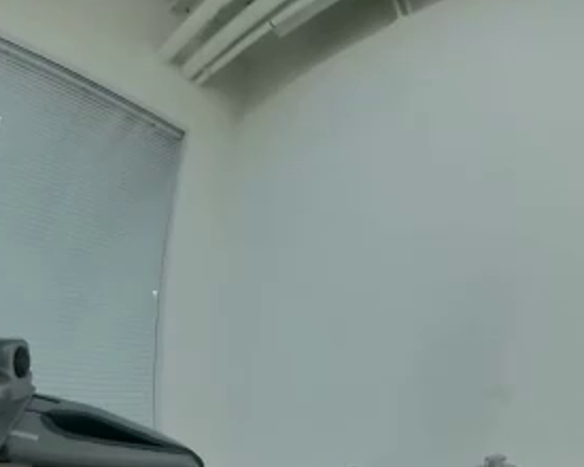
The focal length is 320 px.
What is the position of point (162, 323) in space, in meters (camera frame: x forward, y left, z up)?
(1.266, 0.543, -0.352)

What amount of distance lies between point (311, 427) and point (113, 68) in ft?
6.14

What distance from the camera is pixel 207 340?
139.1 cm

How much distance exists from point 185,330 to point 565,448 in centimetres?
138.0

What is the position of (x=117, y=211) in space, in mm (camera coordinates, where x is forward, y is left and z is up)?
(1349, 743, 116)

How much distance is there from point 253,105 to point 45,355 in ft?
5.27

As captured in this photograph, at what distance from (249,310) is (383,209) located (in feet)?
2.23

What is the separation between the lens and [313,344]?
3.379 ft

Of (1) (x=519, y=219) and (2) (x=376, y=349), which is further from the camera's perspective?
(2) (x=376, y=349)

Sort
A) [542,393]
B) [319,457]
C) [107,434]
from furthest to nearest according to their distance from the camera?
[319,457] → [542,393] → [107,434]

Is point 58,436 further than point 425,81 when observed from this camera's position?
No

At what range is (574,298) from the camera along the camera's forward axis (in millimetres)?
578

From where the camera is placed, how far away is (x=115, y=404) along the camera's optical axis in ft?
3.40

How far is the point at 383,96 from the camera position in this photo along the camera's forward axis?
1.24m

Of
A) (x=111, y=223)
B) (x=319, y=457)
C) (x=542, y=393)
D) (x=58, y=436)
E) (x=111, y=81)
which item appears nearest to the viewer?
(x=58, y=436)

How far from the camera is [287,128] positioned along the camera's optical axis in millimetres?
1578

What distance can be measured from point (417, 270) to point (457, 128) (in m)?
0.49

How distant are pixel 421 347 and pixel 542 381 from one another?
0.33m

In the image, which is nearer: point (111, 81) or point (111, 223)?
point (111, 223)

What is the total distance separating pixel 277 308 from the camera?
120.3 centimetres

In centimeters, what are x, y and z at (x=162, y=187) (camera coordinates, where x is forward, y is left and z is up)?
(153.0, 60.9, 22.7)

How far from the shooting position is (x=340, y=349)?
955 mm

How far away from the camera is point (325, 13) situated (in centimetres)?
182.4
